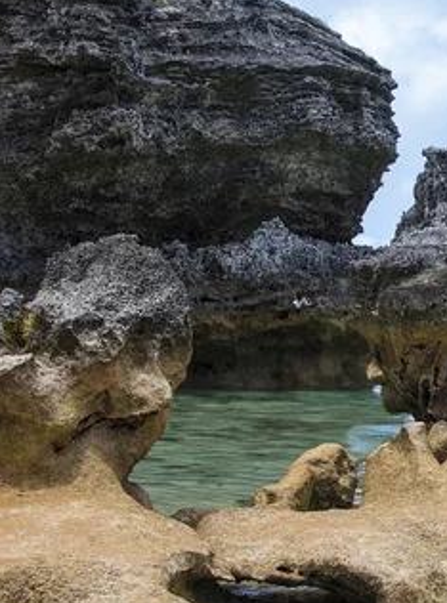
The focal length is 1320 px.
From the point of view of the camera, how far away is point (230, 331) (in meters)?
24.3

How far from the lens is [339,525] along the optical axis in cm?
685

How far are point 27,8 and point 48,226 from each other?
164 inches

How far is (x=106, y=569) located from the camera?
5.67 meters

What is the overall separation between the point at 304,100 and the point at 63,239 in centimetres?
522

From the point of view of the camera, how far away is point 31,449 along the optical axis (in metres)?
6.91

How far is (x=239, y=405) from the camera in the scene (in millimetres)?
20006

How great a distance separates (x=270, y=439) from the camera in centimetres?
1470

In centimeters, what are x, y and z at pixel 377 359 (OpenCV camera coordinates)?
(148, 56, 1266)

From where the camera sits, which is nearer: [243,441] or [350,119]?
[243,441]

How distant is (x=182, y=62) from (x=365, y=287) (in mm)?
12682

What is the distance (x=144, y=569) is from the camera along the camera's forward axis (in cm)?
574

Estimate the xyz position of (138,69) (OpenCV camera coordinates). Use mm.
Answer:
(-1488, -4069, 23194)

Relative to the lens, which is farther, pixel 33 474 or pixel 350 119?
pixel 350 119

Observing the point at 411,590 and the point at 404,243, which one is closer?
the point at 411,590

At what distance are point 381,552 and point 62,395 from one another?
73.8 inches

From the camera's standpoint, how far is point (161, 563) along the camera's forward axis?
585cm

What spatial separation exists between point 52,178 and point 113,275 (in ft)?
54.5

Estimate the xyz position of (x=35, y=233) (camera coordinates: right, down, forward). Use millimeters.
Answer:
(-3506, -1264, 24708)

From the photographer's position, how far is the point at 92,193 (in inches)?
963

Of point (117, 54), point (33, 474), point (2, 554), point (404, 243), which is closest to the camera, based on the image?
point (2, 554)

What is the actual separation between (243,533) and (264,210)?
19.7 meters

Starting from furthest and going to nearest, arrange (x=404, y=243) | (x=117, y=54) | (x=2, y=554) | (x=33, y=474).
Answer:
1. (x=117, y=54)
2. (x=404, y=243)
3. (x=33, y=474)
4. (x=2, y=554)
